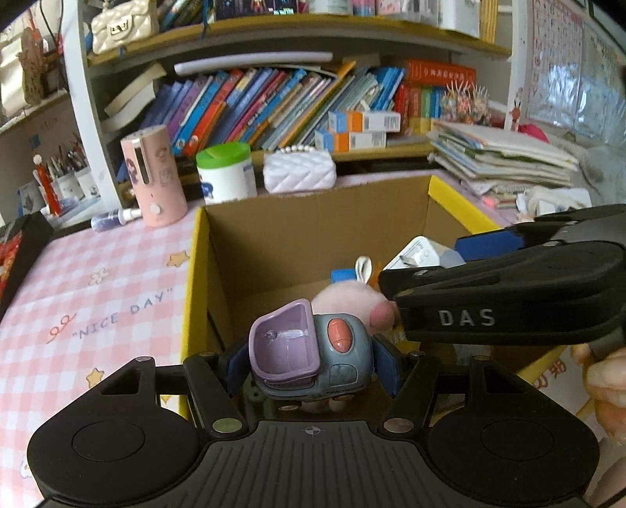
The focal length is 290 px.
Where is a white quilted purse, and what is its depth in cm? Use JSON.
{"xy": [299, 172], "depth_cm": 47.1}
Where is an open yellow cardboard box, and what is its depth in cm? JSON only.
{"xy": [196, 274], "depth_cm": 18.0}
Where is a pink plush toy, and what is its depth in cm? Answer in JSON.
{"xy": [352, 301], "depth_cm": 20.9}
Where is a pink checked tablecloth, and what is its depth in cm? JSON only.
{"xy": [78, 293], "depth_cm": 33.3}
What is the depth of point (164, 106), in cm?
46.4
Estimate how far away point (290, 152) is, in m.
0.512
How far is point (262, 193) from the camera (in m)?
0.512
